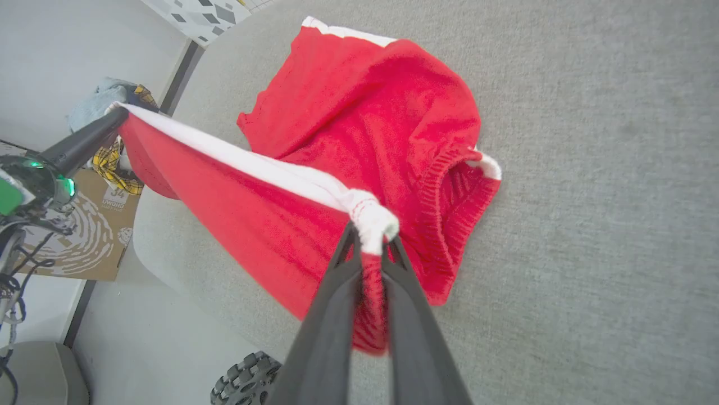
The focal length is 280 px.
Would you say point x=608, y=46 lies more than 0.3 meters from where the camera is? No
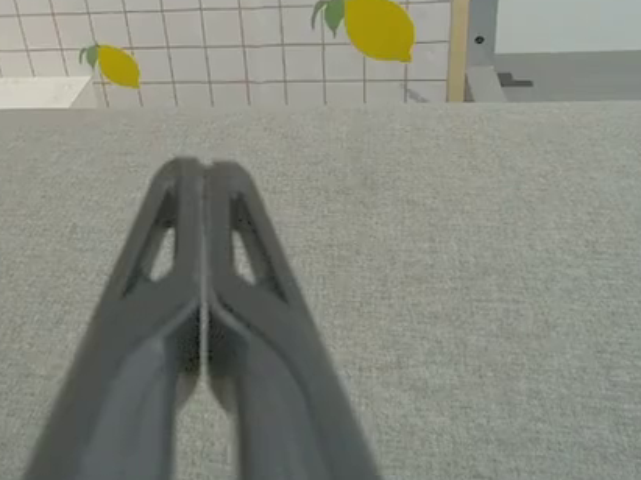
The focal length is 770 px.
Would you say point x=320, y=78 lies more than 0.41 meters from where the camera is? Yes
